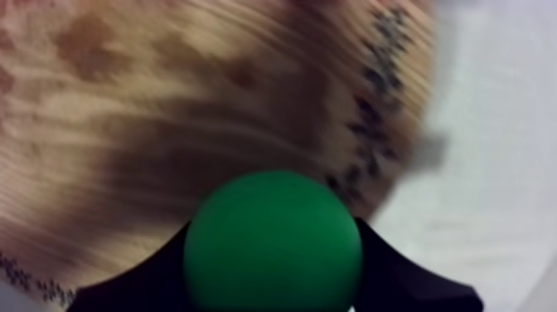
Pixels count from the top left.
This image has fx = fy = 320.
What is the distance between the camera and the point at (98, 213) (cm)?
Approx. 14 centimeters
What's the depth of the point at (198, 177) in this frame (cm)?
Approx. 14 centimeters
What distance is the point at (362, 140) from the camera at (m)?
Approx. 0.14 meters
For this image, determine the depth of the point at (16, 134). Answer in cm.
Approx. 12 centimeters
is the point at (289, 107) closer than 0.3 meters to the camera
Yep
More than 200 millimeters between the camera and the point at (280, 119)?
Nope
